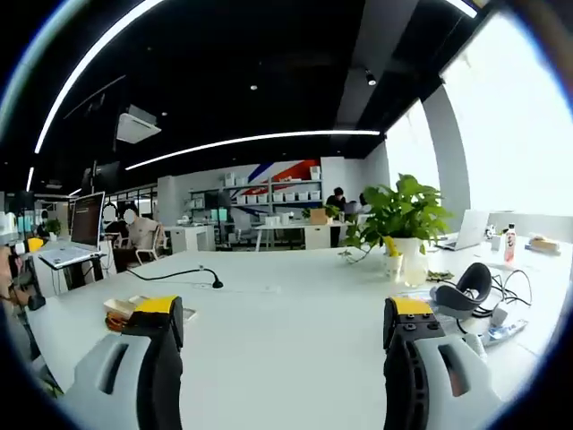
Estimate the camera's range to the point at (334, 131). Report lengths in centimetres.
Close to 348.3 cm.
What's the distance from my viewpoint to the point at (349, 330), in centimetres?
31.1 cm or so.
i need the depth for the point at (165, 194)
Report lengths in centimetres.
Estimated at 507.7 cm.
how far between the point at (349, 330) and the point at (226, 270)
Report lengths in centimetres.
60.3 cm
